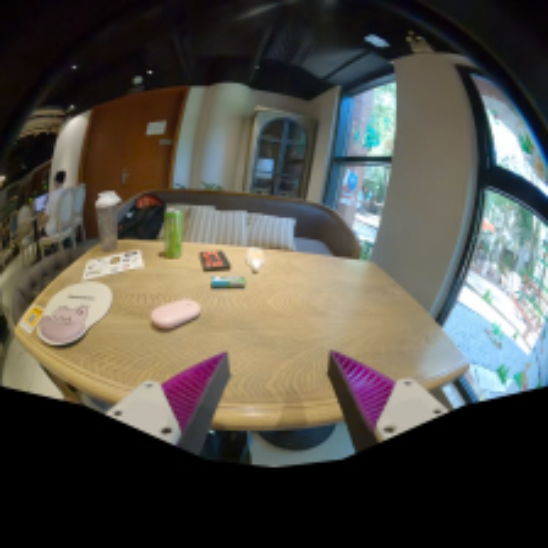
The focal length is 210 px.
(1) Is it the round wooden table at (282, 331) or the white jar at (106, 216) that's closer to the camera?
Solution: round wooden table
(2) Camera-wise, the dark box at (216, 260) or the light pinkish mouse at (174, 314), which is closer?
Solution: light pinkish mouse
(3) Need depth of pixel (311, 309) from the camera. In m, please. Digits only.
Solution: 0.490
